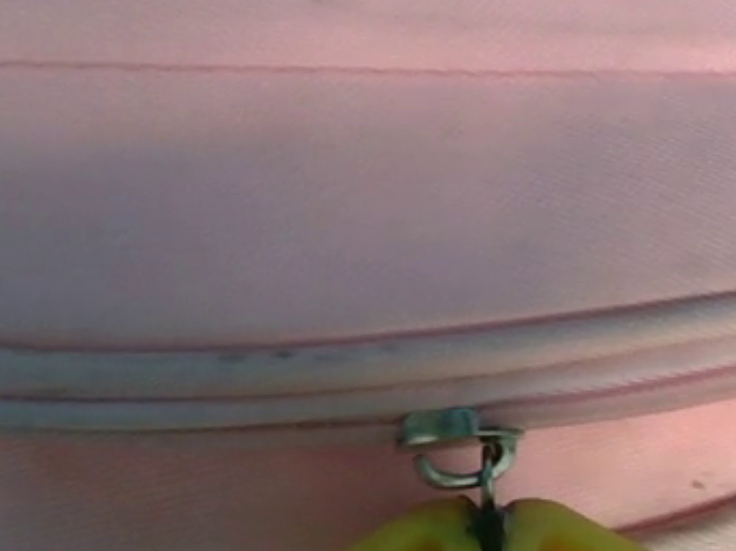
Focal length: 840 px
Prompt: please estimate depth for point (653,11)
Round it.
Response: About 10 centimetres

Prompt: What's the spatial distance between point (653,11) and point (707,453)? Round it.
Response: About 6 centimetres

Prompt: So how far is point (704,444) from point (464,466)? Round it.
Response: About 4 centimetres

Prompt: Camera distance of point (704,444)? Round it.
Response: About 11 centimetres

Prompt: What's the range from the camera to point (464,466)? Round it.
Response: About 9 centimetres

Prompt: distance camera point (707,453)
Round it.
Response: About 11 centimetres

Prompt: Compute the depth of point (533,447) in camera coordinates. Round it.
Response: About 10 centimetres

